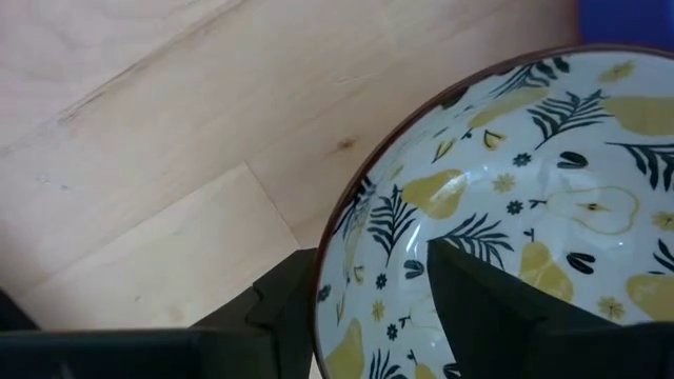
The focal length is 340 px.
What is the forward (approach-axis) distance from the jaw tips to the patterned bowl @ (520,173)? 0.9 cm from the fingertips.
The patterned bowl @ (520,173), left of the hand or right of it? Right for the patterned bowl @ (520,173).
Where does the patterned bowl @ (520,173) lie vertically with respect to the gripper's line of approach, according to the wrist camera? A correction of 2.4 cm up.
